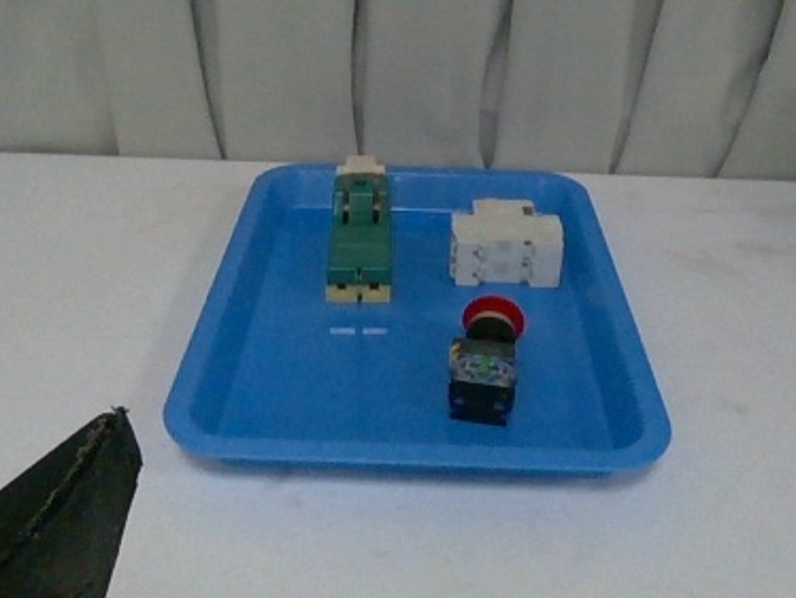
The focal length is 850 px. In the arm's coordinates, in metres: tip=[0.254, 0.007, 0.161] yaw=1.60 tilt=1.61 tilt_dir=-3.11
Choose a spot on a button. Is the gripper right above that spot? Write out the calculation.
Button: pixel (488, 354)
Spot straight below the gripper: below the image
Offset right in the image ≈ 0.051 m
Offset up in the image ≈ 0.314 m
Image right, in the arm's axes = (cos(yaw), sin(yaw)) = (cos(1.60), sin(1.60)) = (-0.029, 1.000)
Image up, in the arm's axes = (-sin(yaw), cos(yaw)) = (-1.000, -0.029)
Move = offset right · image right + offset up · image up = 0.051 · (-0.029, 1.000) + 0.314 · (-1.000, -0.029) = (-0.315, 0.042) m
Target = tip + move = (0.254, 0.007) + (-0.315, 0.042) = (-0.061, 0.049) m
Length of the move = √((-0.315)² + 0.042²) = 0.318 m
Lined up (within 0.02 m)? 0.318 ≥ 0.02, so no
